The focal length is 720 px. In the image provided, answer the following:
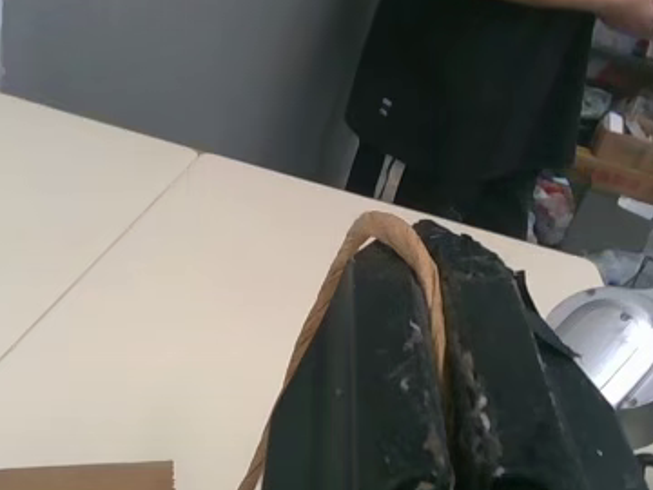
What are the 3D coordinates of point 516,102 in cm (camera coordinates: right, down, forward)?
(25.6, -19.3, 94.7)

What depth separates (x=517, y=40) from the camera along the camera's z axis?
2.991 ft

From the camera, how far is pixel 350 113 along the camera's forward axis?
106.4 cm

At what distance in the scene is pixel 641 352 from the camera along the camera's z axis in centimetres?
27.9

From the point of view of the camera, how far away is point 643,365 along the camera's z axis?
0.908 ft

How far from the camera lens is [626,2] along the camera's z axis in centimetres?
88.4

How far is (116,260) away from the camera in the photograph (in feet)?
1.58

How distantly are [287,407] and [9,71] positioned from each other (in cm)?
92.6

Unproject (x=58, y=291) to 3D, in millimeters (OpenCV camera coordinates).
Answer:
(-161, 28, 441)

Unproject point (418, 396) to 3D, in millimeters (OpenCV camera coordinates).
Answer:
(8, 13, 61)

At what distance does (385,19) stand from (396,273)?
960 millimetres

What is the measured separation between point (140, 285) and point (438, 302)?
0.41m

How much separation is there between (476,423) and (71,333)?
38.5 cm

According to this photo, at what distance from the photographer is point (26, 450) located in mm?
335

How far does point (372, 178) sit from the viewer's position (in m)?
1.08

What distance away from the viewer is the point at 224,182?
2.022 feet
